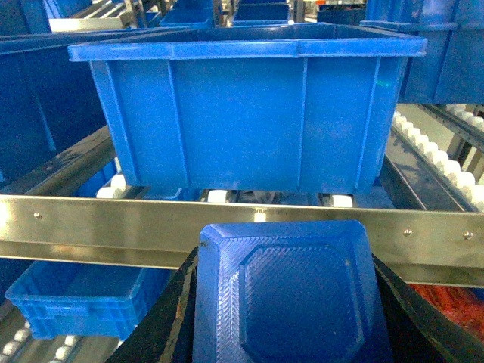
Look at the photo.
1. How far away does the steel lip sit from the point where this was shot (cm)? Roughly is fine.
36 centimeters
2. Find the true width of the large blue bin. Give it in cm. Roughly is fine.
16 centimeters
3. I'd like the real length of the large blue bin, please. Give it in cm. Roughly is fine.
31 centimeters
